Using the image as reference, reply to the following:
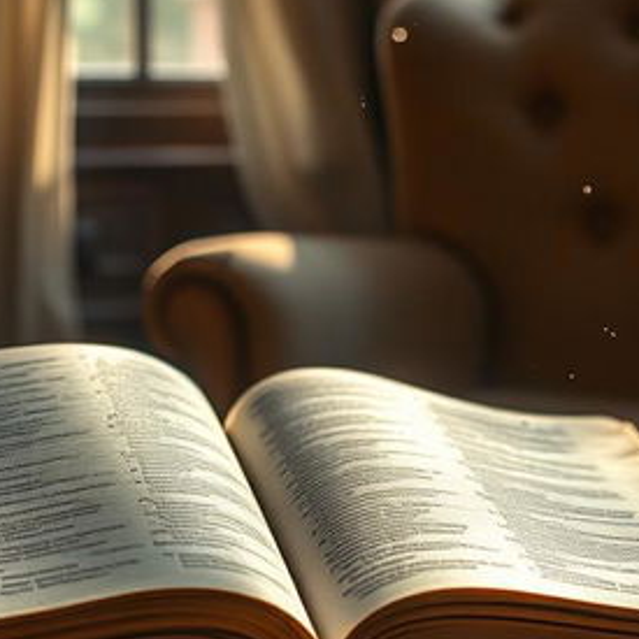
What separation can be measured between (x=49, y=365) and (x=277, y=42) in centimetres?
229

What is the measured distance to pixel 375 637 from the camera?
77 centimetres

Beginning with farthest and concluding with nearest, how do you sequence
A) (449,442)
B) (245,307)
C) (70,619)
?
(245,307) → (449,442) → (70,619)

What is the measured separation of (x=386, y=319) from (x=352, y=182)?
3.19 ft

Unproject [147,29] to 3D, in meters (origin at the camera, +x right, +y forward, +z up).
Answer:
(-0.31, 3.33, 0.53)

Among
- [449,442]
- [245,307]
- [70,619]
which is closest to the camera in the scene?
[70,619]

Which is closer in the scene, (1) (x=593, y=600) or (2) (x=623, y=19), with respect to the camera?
(1) (x=593, y=600)

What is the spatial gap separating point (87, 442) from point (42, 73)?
7.22 feet

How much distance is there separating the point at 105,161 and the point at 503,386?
1.07 m

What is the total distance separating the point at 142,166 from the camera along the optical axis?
323 centimetres

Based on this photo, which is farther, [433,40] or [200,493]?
[433,40]

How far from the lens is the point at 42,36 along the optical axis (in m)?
3.02

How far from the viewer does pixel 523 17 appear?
2.55 meters

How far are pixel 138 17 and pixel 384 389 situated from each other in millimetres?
2357

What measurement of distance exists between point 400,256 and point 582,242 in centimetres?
25

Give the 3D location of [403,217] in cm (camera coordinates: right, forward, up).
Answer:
(12, 256, 14)

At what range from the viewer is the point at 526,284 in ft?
8.04

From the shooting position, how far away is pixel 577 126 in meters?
2.45

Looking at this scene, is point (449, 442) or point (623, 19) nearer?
point (449, 442)

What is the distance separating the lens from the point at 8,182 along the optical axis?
3.08 metres

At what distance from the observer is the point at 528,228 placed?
8.05ft

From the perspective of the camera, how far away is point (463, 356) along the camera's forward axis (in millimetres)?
2392

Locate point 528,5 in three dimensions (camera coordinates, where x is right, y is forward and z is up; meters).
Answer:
(0.29, 2.55, 0.44)
